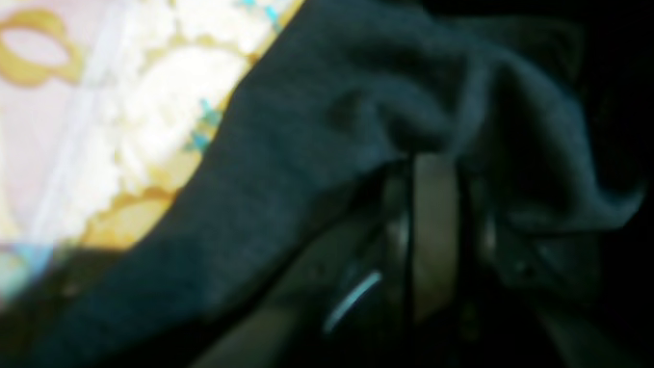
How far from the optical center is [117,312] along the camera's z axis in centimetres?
8.5

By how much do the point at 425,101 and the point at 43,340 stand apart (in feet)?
0.25

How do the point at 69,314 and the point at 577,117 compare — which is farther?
the point at 577,117

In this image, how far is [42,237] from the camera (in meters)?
0.09

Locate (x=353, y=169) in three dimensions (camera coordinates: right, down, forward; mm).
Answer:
(6, -3, 102)

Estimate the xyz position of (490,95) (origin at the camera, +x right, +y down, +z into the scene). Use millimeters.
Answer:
(36, -20, 112)

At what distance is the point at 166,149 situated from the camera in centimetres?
9.5

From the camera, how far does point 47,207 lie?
0.09 meters

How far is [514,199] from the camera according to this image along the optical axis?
0.11m

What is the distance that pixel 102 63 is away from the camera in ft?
0.30

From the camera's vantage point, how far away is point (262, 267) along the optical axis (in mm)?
94

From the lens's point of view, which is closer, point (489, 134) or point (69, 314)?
point (69, 314)

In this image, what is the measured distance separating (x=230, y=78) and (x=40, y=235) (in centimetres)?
3.9

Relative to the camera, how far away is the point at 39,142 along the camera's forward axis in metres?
0.09

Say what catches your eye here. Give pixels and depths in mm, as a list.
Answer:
- table [1, 65]: 86 mm

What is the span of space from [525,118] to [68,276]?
9.0 cm

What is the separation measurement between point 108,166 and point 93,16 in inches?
0.92
